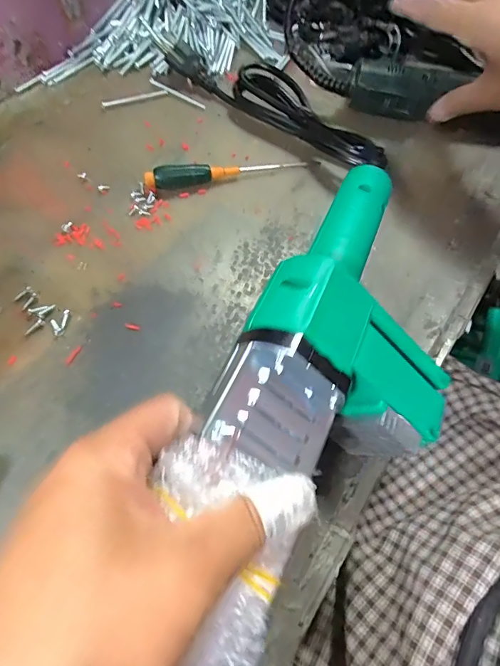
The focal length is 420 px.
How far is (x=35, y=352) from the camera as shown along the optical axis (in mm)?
274

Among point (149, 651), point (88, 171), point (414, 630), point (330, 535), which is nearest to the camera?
point (149, 651)

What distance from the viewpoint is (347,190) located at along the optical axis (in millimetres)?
251

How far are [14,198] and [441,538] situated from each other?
0.419m

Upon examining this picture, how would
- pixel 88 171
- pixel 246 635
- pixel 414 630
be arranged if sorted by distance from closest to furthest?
pixel 246 635 → pixel 414 630 → pixel 88 171

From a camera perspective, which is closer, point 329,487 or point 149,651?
point 149,651

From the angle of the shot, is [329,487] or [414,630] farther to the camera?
[414,630]

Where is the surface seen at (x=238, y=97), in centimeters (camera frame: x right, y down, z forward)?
(-1.0, -21.7, 38.3)

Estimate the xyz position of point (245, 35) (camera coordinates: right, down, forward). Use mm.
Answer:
(-5, -318, 445)

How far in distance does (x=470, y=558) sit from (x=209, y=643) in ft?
0.693

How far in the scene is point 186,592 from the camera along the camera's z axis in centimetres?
11.7

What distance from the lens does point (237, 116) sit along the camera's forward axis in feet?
1.279

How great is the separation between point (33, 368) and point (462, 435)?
0.381 m

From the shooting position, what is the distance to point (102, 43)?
415mm

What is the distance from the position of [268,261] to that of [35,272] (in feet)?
0.556

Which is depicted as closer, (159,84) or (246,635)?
(246,635)

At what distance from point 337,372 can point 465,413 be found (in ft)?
0.983

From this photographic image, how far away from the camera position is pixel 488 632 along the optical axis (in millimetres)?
259

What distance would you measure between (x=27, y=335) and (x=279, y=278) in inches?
7.12

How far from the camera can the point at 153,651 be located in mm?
104

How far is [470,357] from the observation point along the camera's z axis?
90.5 cm

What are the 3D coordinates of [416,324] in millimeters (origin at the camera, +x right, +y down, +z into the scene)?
(118, -6, 297)

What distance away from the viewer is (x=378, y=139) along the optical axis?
15.59 inches
